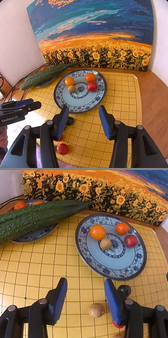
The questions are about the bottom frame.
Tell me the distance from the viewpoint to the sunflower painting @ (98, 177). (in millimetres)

Close to 217 millimetres.

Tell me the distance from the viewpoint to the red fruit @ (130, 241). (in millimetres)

Close to 227 millimetres.

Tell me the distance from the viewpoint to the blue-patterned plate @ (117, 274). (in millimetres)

Close to 199 millimetres.

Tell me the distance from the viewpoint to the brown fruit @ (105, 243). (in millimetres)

Close to 215 millimetres.

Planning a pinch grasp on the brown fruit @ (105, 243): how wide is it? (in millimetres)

26 millimetres

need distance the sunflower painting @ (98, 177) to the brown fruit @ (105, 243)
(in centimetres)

That's roughly 17.0 centimetres.

